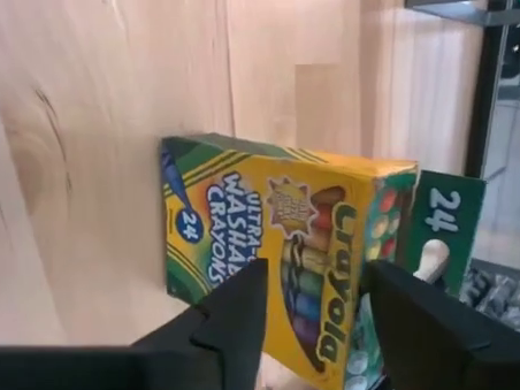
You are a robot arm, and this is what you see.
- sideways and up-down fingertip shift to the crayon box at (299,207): Left: 8 mm / up: 18 mm
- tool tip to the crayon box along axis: 8 mm
